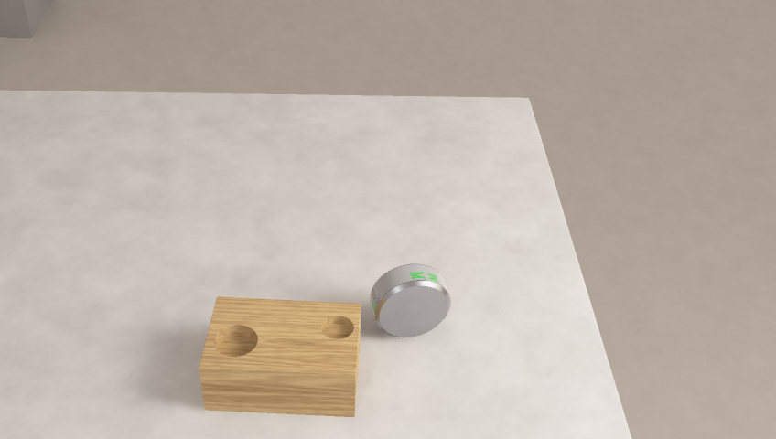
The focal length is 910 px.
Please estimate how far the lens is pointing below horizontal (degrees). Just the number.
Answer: 39
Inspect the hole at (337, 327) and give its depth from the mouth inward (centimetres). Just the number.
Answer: 1
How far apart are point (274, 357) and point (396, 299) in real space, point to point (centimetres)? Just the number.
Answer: 15
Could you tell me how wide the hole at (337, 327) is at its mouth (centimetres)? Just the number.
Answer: 3
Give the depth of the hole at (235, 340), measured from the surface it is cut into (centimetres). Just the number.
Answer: 2
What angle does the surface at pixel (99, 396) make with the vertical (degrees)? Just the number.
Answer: 90
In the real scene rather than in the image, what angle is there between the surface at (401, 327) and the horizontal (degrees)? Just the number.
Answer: 90
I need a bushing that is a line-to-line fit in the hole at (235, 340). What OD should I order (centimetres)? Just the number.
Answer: 4
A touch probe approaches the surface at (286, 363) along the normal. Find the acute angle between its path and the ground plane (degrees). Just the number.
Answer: 90
